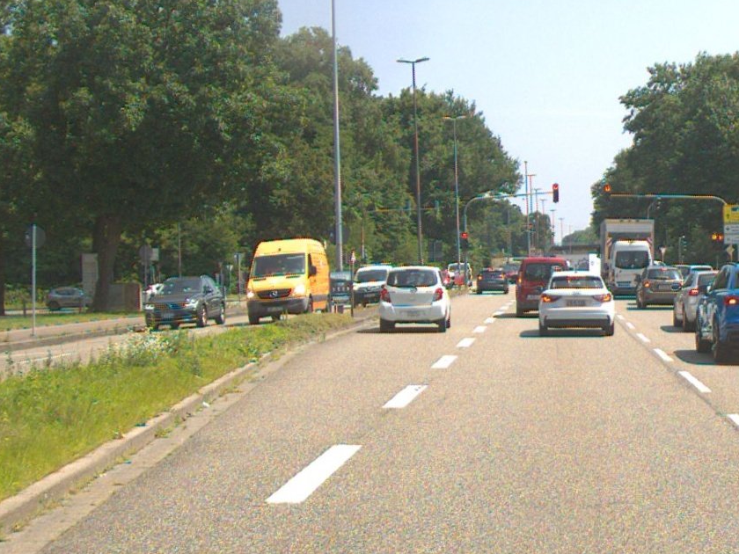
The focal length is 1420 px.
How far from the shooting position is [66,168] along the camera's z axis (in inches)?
2457

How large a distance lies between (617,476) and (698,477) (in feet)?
1.93

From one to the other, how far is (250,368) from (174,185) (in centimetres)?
4293

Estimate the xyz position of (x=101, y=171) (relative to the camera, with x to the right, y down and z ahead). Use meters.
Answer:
(-11.20, -4.29, 62.40)

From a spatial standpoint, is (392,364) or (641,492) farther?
(392,364)

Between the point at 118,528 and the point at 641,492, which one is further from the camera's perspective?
the point at 641,492

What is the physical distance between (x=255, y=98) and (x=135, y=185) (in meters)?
6.52

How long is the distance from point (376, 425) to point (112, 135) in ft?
149

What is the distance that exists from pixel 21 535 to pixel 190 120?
2104 inches

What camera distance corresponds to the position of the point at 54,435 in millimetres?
11323

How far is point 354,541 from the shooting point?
804cm

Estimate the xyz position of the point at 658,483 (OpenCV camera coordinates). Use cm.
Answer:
(204, 140, 992)

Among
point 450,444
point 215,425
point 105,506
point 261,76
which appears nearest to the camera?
point 105,506

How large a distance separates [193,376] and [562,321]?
1580cm

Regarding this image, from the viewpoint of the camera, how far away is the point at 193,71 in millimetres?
60247

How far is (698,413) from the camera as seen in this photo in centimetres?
1449

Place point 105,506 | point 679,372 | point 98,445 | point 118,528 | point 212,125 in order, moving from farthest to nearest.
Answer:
point 212,125 → point 679,372 → point 98,445 → point 105,506 → point 118,528

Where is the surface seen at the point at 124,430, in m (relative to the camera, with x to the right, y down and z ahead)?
(-2.05, 1.24, 12.46)

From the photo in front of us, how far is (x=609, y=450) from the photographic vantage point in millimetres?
11652

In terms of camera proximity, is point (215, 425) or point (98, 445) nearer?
point (98, 445)

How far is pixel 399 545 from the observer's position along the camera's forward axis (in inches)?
310

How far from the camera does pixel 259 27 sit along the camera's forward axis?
63189 millimetres

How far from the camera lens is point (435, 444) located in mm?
12348
